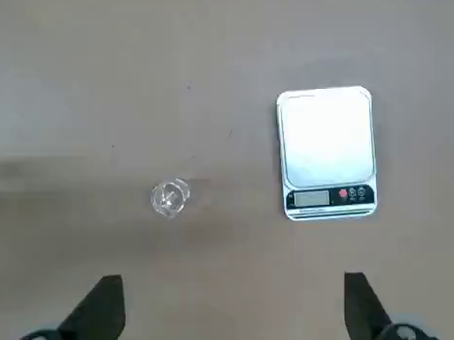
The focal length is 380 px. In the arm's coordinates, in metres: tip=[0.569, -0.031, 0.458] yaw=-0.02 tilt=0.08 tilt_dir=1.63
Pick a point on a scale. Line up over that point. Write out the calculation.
Scale: pixel (328, 171)
Spot straight below the gripper: (255, 167)
Error right in the image ≈ 0.113 m
Error up in the image ≈ -0.004 m
Image right, in the arm's axes = (cos(yaw), sin(yaw)) = (cos(-0.02), sin(-0.02)) = (1.000, -0.020)
Image up, in the arm's axes = (-sin(yaw), cos(yaw)) = (0.020, 1.000)
Move = error right × image right + error up × image up = 0.113 × (1.000, -0.020) + (-0.004) × (0.020, 1.000) = (0.113, -0.006) m
Target = tip + move = (0.569, -0.031) + (0.113, -0.006) = (0.682, -0.037) m
Length of the move = √(0.113² + (-0.006)²) = 0.113 m
Lined up to begin with (within 0.02 m)? 0.113 ≥ 0.02, so no
